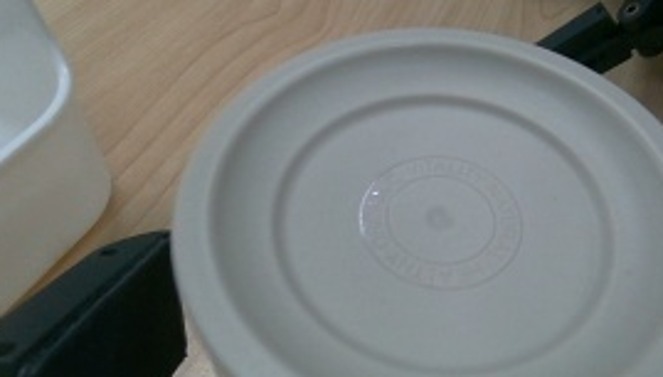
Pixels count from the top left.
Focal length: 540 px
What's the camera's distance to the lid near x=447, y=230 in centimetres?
8.0 cm

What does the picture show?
A round, pale grey lid-like object with raised rings is seen close up over a wood-grain surface, with black gripper parts and part of a white container nearby.

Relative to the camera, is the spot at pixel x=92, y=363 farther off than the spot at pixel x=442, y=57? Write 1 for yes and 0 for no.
0

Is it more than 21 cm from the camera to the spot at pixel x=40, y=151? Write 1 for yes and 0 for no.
0

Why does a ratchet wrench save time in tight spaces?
It can turn a fastener with short back-and-forth swings without being lifted off and repositioned.

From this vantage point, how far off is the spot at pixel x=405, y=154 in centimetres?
8.9 cm

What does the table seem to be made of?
Light wood or wood-look laminate

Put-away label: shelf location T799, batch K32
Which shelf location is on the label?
T799

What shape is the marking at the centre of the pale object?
Circular

